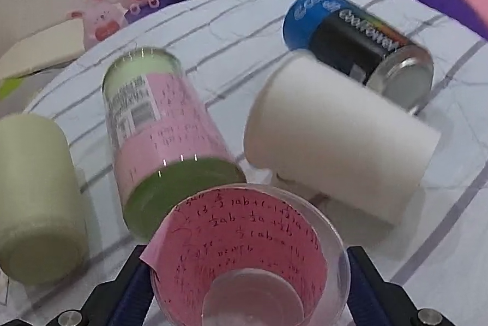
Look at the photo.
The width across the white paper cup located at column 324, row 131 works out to 5.6 centimeters.
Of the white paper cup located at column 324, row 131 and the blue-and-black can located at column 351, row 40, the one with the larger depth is the blue-and-black can.
